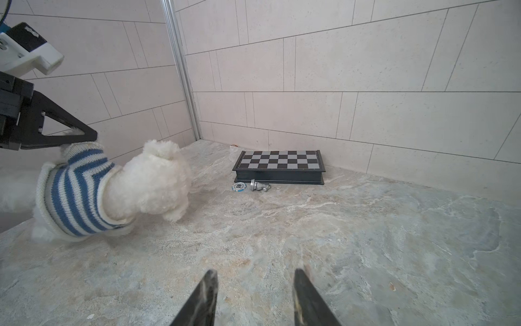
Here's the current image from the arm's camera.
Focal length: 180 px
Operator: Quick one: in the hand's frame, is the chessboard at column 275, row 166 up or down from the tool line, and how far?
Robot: The gripper's vertical error to the chessboard at column 275, row 166, expressed in its own frame, is 4.8in down.
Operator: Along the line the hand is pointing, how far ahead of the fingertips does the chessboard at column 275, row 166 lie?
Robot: Roughly 15.8in ahead of the tips.
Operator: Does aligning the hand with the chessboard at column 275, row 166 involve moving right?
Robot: yes
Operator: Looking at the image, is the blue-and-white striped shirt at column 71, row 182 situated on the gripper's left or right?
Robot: The blue-and-white striped shirt at column 71, row 182? left.
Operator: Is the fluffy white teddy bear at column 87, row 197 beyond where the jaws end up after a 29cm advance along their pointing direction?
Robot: no
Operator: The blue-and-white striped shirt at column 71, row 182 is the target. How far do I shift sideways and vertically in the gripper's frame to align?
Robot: The gripper should go 10.8in to the left and 1.9in down.
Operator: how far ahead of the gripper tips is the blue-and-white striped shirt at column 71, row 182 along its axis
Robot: About 7.4in along the axis.
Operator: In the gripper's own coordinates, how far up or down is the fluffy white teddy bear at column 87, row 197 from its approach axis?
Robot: In the gripper frame, the vertical correction needed to align with the fluffy white teddy bear at column 87, row 197 is 2.7in down.
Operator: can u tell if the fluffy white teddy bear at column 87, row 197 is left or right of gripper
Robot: Going by the photo, left.
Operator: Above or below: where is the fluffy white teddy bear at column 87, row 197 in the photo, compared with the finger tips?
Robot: In the photo, the fluffy white teddy bear at column 87, row 197 is above the finger tips.
